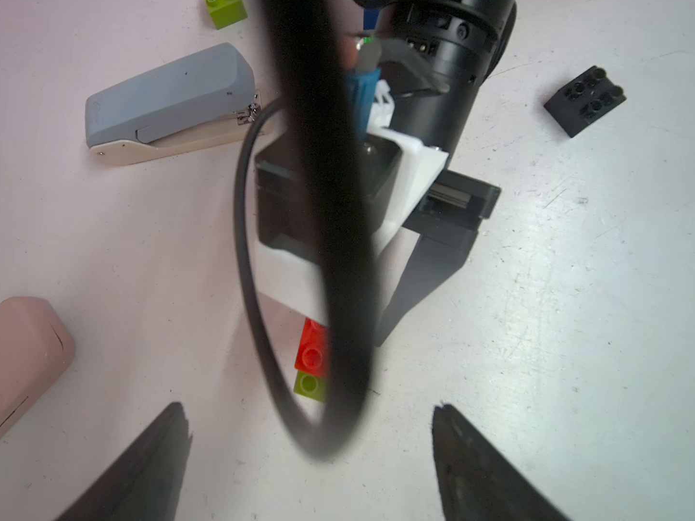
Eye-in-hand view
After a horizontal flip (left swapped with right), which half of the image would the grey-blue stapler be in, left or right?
right

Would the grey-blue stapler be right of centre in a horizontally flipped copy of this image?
yes

